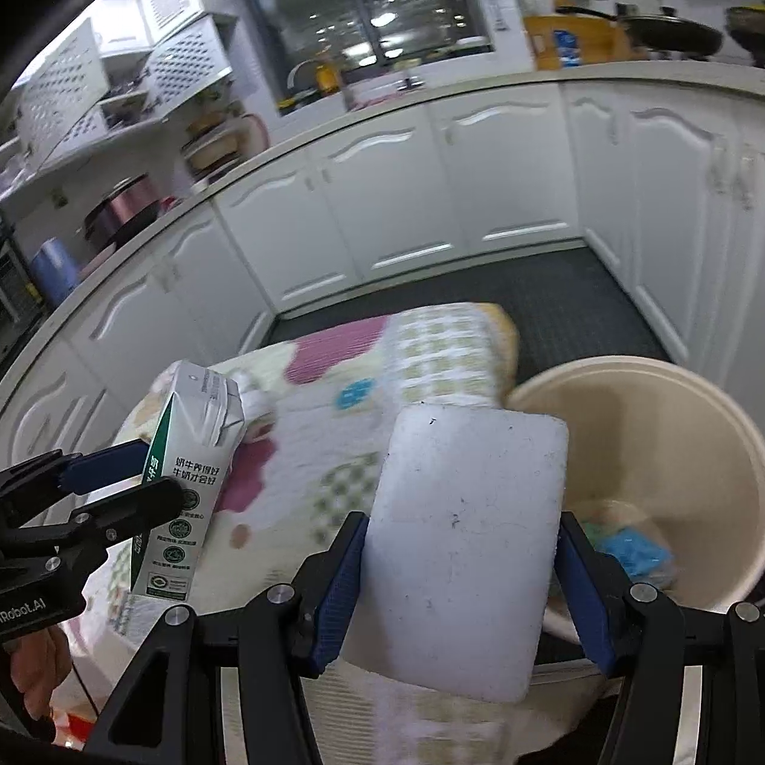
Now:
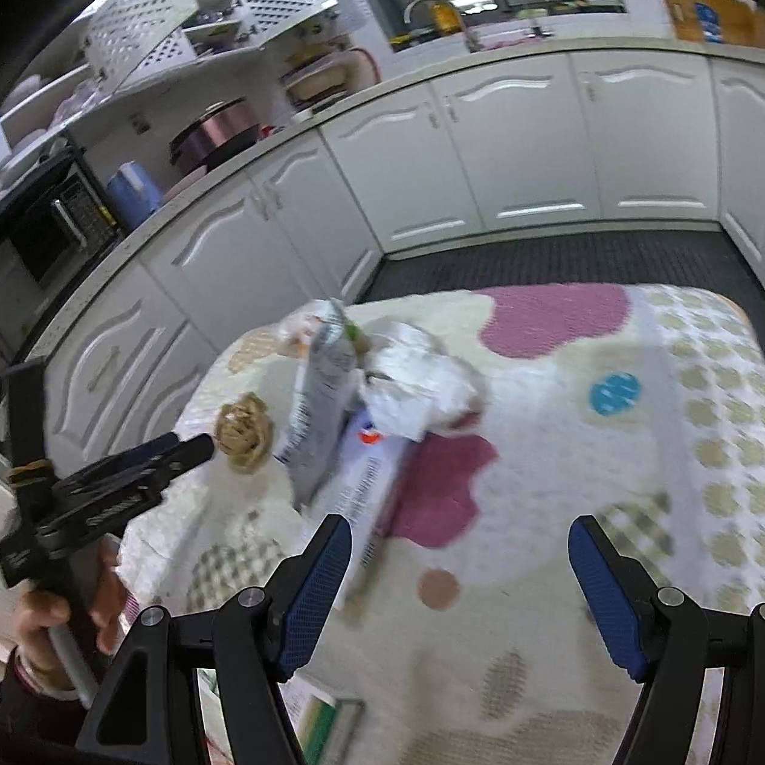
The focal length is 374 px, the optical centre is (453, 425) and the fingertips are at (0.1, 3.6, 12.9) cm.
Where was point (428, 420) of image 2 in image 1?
[241, 434]
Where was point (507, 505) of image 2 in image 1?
[279, 478]
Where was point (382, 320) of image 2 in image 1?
[229, 372]
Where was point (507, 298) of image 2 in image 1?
[307, 341]
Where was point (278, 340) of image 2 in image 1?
[154, 393]
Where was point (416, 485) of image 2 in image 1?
[234, 476]
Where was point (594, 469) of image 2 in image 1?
[331, 446]
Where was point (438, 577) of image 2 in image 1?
[241, 529]
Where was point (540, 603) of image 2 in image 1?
[290, 533]
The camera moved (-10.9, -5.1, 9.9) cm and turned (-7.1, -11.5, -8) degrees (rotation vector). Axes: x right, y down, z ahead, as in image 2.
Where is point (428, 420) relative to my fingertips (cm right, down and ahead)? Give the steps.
In image 1: (241, 434)
Lens distortion: too large to triangulate
Depth ~ 19.8 cm
Right of the camera = (x - centre x) * depth / focal length = (428 - 453) * 19.8 / 374 = -1.3 cm
Down from the camera = (y - centre y) * depth / focal length = (420 - 425) * 19.8 / 374 = -0.3 cm
Offset = (right, down, depth) - fingertips = (-1.3, -0.3, 19.8) - (0.1, 3.6, 12.9) = (-1.4, -3.9, 6.9) cm
Would the fingertips close on that exact spot? no
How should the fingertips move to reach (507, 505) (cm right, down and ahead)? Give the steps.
In image 1: (279, 478)
Lens distortion: too large to triangulate
Depth ~ 19.1 cm
Right of the camera = (x - centre x) * depth / focal length = (507 - 453) * 19.1 / 374 = 2.8 cm
Down from the camera = (y - centre y) * depth / focal length = (505 - 425) * 19.1 / 374 = 4.1 cm
Offset = (right, down, depth) - fingertips = (2.8, 4.1, 19.1) - (0.1, 3.6, 12.9) = (2.7, 0.5, 6.2) cm
Would the fingertips close on that exact spot? no
